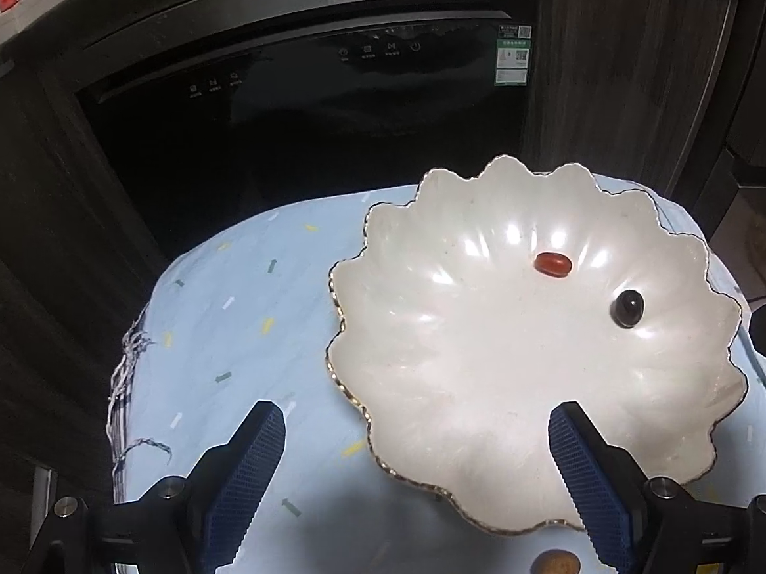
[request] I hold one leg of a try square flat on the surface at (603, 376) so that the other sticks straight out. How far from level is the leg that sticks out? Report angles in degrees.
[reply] approximately 87 deg
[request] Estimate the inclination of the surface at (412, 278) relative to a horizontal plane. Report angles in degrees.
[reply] approximately 47 deg
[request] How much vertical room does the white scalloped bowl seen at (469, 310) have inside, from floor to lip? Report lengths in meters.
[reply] approximately 0.059 m
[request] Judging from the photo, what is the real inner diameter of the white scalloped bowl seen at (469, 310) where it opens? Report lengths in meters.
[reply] approximately 0.265 m
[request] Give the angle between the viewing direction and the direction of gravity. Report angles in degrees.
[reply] approximately 38 deg
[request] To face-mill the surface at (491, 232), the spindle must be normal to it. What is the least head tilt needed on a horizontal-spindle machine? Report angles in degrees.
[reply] approximately 47 deg
